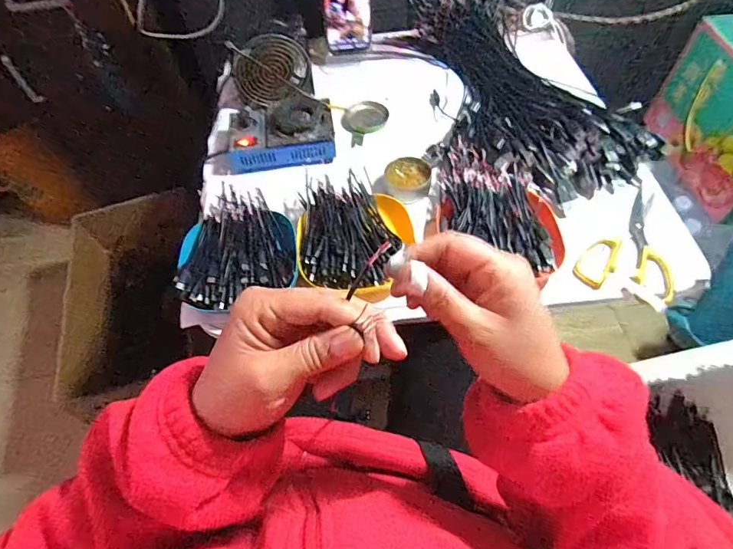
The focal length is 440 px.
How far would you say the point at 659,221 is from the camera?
0.555 m

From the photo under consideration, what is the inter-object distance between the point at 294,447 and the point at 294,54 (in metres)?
0.553

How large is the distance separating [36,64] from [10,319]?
82.4 centimetres

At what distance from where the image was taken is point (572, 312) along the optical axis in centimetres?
109.9

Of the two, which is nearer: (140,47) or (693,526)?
(693,526)

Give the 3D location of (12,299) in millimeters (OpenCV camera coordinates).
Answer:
(-1031, 73, 1242)

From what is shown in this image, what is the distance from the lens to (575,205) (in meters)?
0.576

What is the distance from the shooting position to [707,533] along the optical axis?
0.286 m

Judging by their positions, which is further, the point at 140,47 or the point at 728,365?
the point at 140,47

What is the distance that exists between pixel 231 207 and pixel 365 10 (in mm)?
416

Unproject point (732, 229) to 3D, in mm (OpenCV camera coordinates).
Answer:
(686, -84, 857)

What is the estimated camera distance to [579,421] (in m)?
0.260

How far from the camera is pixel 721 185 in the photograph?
87.1cm

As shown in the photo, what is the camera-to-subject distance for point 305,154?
2.015 feet

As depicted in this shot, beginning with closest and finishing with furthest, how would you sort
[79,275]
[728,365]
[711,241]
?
[728,365]
[711,241]
[79,275]

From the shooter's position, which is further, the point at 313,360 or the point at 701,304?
the point at 701,304

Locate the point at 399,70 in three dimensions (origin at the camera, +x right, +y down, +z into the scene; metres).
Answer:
(0.055, -0.344, 0.745)

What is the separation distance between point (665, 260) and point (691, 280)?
3.5 cm

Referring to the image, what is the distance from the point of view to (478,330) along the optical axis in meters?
0.267

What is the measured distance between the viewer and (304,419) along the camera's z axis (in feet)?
1.528

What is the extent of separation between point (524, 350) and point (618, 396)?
63 millimetres

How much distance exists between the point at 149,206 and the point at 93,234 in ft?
0.442

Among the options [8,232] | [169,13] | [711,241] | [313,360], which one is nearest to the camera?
[313,360]
